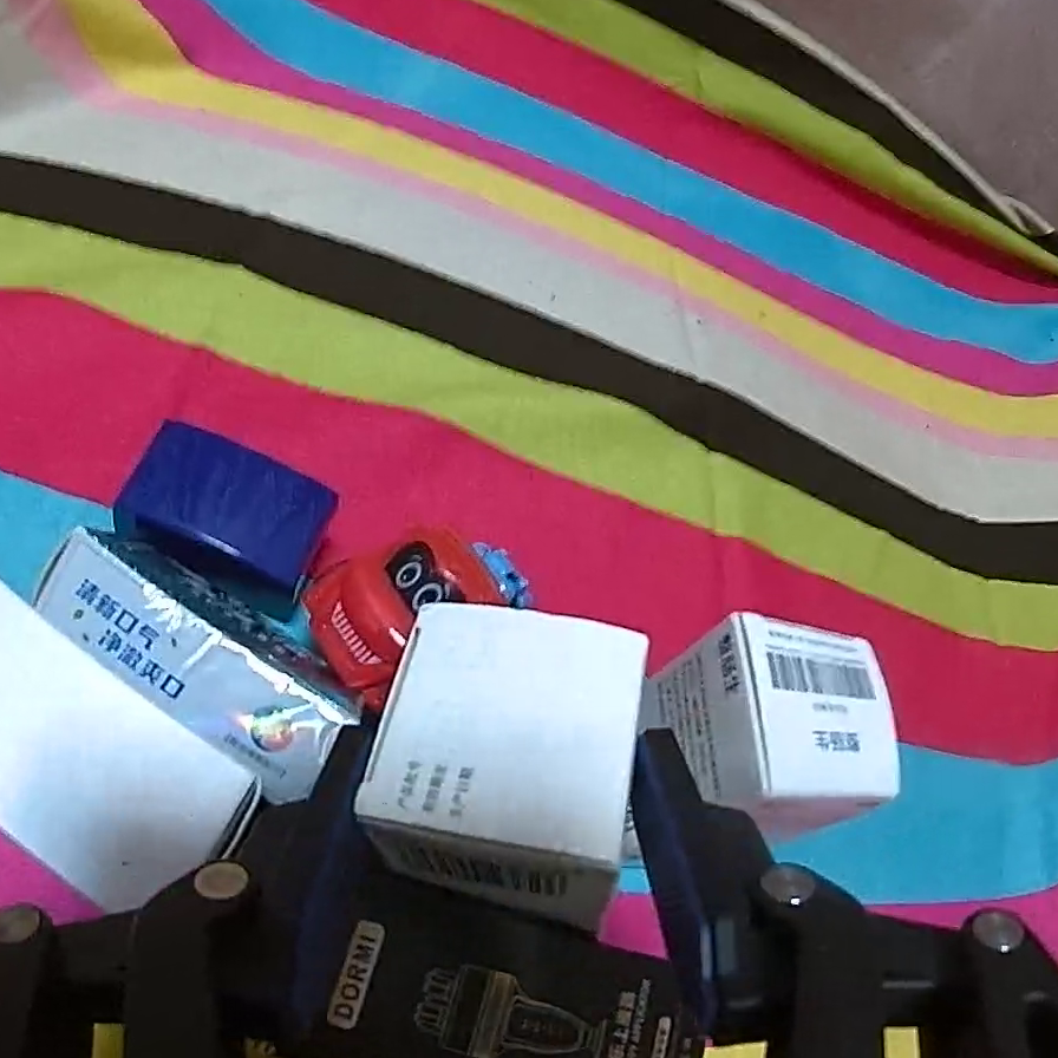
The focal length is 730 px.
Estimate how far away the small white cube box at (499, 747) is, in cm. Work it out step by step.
Physical size ≈ 3.8 cm
Edges: (383, 713), (630, 787)
Apparent size = √((630 − 383)² + (787 − 713)²) = 258 px
Distance from the camera = focal length × physical size / apparent size = 730 × 3.8 / 258 = 10.8 cm
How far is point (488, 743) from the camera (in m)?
0.103
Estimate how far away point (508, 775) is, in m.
0.100
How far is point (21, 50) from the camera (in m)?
0.219
